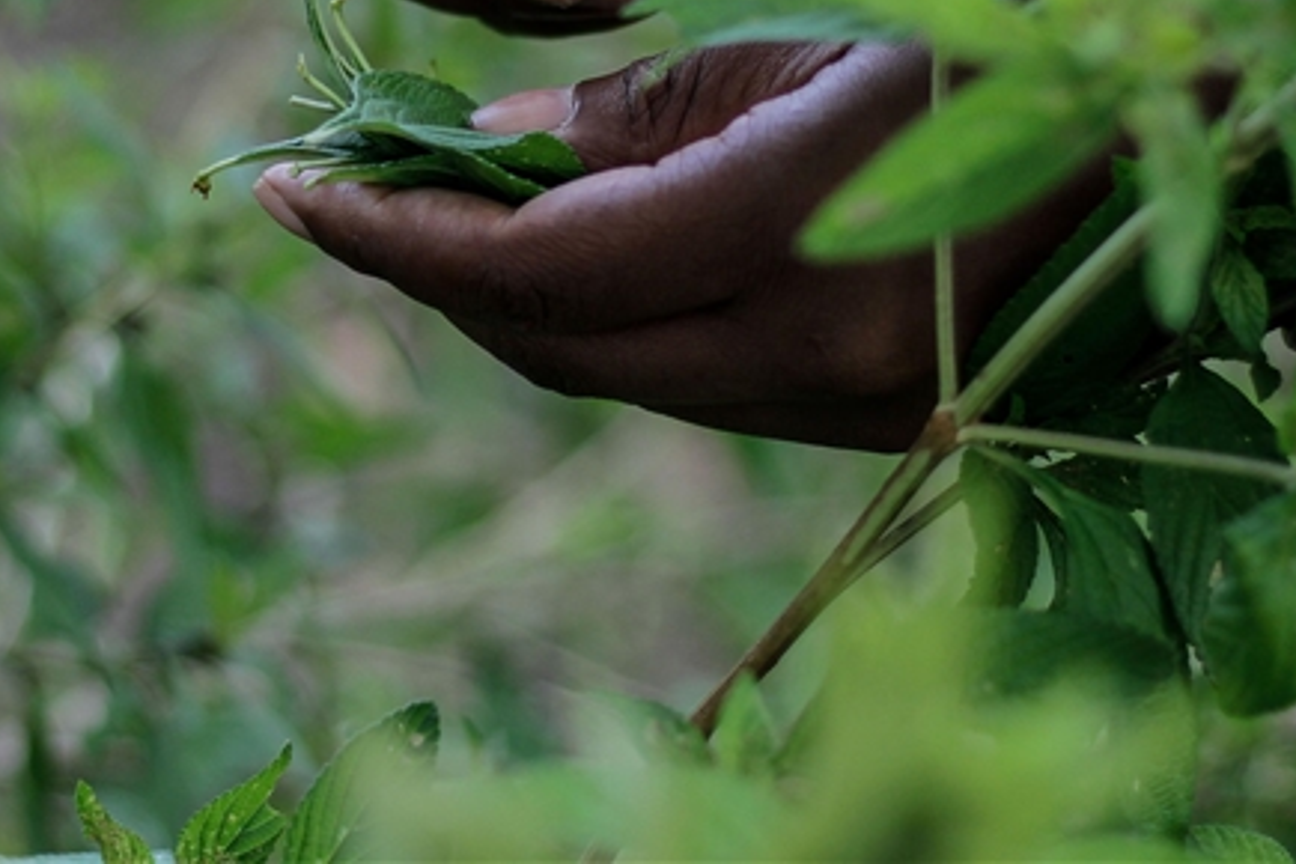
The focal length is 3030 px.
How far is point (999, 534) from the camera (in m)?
0.529
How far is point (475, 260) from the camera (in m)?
0.579
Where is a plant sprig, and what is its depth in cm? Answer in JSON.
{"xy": [397, 126], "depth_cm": 55.6}
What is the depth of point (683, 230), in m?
0.575
